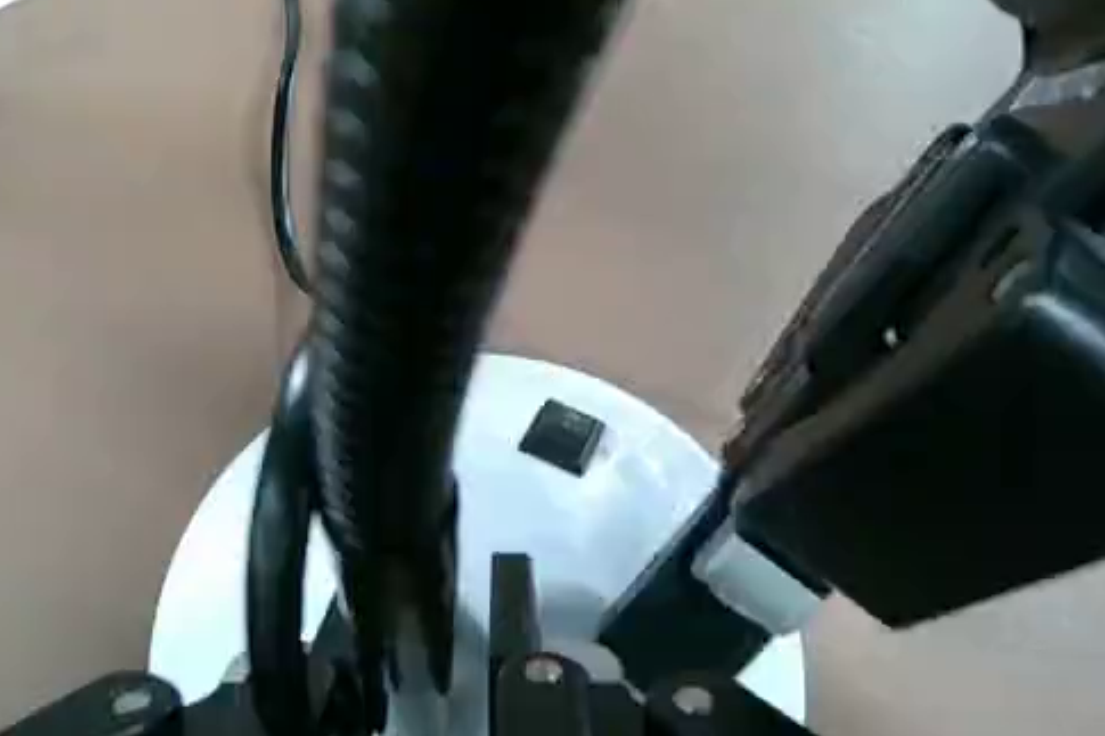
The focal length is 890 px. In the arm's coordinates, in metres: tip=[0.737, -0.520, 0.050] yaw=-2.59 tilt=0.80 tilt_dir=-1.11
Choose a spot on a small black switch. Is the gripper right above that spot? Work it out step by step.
Small black switch: pixel (563, 436)
Spot straight below the gripper: (441, 656)
Gap right in the image ≈ 0.028 m
Gap up in the image ≈ 0.055 m
Image right, in the arm's axes = (cos(yaw), sin(yaw)) = (cos(-2.59), sin(-2.59)) = (-0.852, -0.524)
Image up, in the arm's axes = (-sin(yaw), cos(yaw)) = (0.524, -0.852)
Move = gap right × image right + gap up × image up = 0.028 × (-0.852, -0.524) + 0.055 × (0.524, -0.852) = (0.005, -0.062) m
Goal = tip + move = (0.737, -0.520) + (0.005, -0.062) = (0.742, -0.582) m
Length of the move = √(0.005² + (-0.062)²) = 0.062 m
Lined up (within 0.02 m)? 0.062 ≥ 0.02, so no
